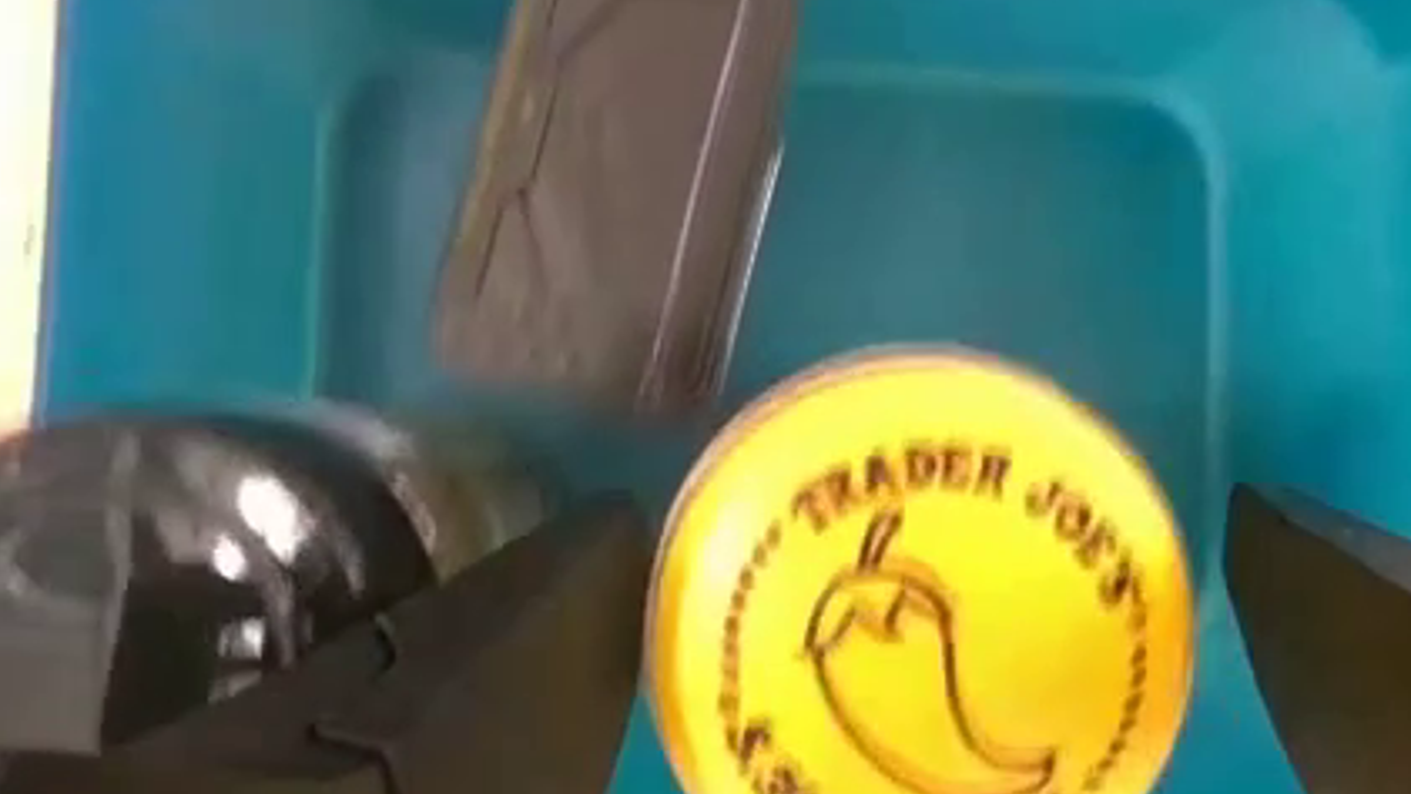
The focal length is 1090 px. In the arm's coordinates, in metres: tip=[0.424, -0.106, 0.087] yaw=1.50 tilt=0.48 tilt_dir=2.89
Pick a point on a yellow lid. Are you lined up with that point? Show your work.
Yellow lid: at (923, 604)
Going straight down, the gripper lands at: (958, 534)
Error right in the picture ~ -0.006 m
Error up in the picture ~ -0.005 m
Picture right, in the arm's axes = (cos(yaw), sin(yaw)) = (cos(1.50), sin(1.50)) = (0.071, 0.997)
Picture up, in the arm's axes = (-sin(yaw), cos(yaw)) = (-0.997, 0.071)
Move = error right * picture right + error up * picture up = -0.006 * (0.071, 0.997) + (-0.005) * (-0.997, 0.071) = (0.005, -0.006) m
New position = tip + move = (0.424, -0.106) + (0.005, -0.006) = (0.429, -0.112) m
Distance to move = sqrt(0.005**2 + (-0.006)**2) = 0.008 m
Lined up (within 0.02 m)? 0.008 < 0.02, so yes
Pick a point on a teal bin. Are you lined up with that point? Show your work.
Teal bin: at (1131, 179)
Going straight down, the gripper lands at: (958, 534)
Error right in the picture ~ 0.052 m
Error up in the picture ~ 0.063 m
Picture right, in the arm's axes = (cos(yaw), sin(yaw)) = (cos(1.50), sin(1.50)) = (0.071, 0.997)
Picture up, in the arm's axes = (-sin(yaw), cos(yaw)) = (-0.997, 0.071)
Move = error right * picture right + error up * picture up = 0.052 * (0.071, 0.997) + 0.063 * (-0.997, 0.071) = (-0.059, 0.056) m
New position = tip + move = (0.424, -0.106) + (-0.059, 0.056) = (0.365, -0.050) m
Distance to move = sqrt((-0.059)**2 + 0.056**2) = 0.081 m
Lined up (within 0.02 m)? 0.081 >= 0.02, so no
